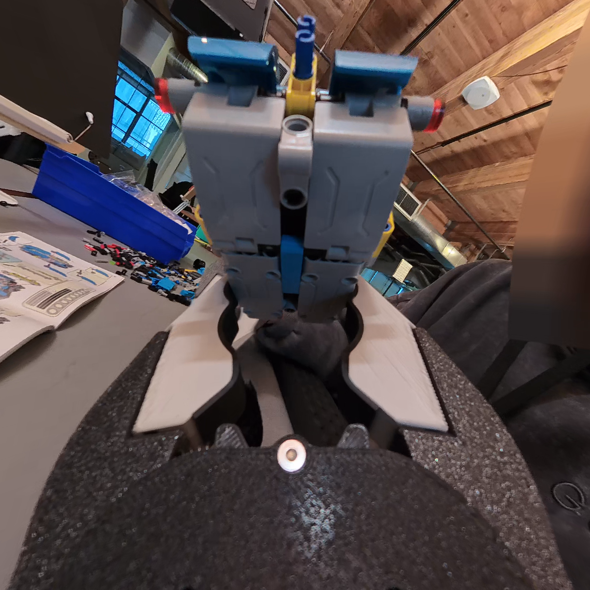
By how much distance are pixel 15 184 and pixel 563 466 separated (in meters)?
0.894

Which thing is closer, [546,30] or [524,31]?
[546,30]

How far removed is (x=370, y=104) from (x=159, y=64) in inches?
257.26

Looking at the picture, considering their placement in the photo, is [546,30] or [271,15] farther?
[271,15]

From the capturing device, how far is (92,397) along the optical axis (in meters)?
0.182

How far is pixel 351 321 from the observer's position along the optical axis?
10.5 cm

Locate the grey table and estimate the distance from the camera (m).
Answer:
(64,367), 0.190 m

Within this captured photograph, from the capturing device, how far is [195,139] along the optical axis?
0.062m

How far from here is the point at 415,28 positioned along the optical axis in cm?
238.4

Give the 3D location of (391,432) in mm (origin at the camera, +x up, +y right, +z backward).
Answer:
(-35, 25, -64)

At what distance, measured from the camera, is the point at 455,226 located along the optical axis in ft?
15.443

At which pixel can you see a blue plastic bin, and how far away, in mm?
(105, 204), 510 mm

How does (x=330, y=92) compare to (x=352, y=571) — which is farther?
(x=330, y=92)

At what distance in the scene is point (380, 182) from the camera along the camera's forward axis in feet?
0.220

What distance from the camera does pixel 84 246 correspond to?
409mm

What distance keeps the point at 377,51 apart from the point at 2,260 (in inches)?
152.26

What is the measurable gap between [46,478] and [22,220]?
16.56 inches

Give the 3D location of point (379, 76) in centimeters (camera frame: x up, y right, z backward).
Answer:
(5.5, 2.1, -6.2)

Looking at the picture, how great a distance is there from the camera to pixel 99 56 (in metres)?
0.435
